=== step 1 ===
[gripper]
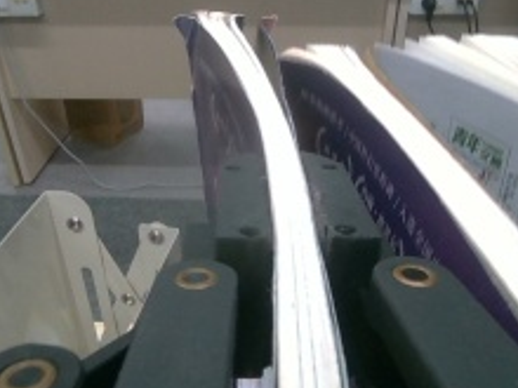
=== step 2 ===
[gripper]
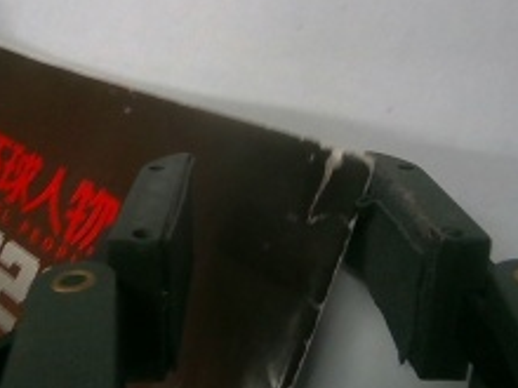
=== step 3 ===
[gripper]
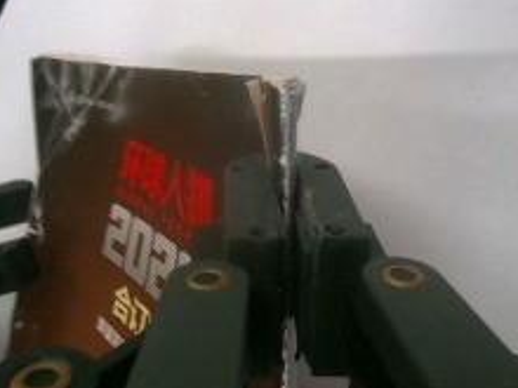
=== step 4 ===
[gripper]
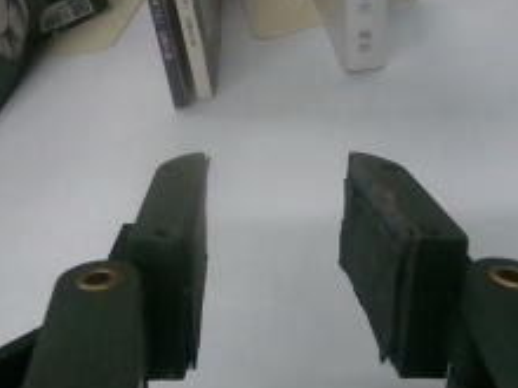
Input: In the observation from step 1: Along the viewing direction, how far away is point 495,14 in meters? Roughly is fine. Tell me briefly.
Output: I'd say 1.3 metres.
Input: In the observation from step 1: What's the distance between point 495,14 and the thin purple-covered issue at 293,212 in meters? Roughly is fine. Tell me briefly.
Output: Around 1.5 metres, point to point.
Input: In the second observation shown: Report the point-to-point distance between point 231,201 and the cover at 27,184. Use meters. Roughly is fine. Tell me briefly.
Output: About 0.1 metres apart.
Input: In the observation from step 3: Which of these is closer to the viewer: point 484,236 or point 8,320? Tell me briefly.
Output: Point 484,236 is the nearer one.
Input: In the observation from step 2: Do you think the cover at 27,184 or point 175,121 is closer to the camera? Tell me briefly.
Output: Point 175,121.
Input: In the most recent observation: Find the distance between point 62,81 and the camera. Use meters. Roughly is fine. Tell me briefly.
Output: That's 0.3 metres.
